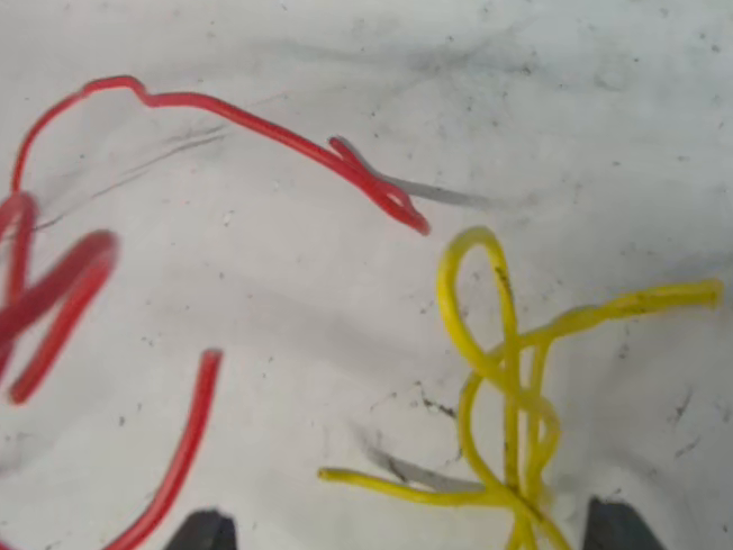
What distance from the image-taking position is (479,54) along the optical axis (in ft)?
0.668

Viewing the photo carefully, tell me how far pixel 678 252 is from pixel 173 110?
163 millimetres

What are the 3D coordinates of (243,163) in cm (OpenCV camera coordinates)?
(-3.7, -3.3, 23.1)

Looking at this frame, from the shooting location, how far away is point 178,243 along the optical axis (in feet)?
0.767

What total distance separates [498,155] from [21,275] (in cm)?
16.3

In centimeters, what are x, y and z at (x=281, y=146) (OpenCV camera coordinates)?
(-2.5, -3.7, 22.6)

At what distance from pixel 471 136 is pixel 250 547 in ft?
0.358

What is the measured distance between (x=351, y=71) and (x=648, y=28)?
8.6 cm

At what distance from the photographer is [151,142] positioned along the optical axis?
0.822ft

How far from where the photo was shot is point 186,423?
0.712 ft

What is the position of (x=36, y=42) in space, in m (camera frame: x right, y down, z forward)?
(-0.129, -0.087, 0.291)

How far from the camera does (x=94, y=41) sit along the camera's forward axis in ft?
0.906

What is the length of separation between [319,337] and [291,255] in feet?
0.079

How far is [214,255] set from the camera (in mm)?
227

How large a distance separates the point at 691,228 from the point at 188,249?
141mm

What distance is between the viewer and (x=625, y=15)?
18.7 centimetres

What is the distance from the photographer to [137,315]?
234 millimetres

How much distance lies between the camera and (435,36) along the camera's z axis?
8.32 inches
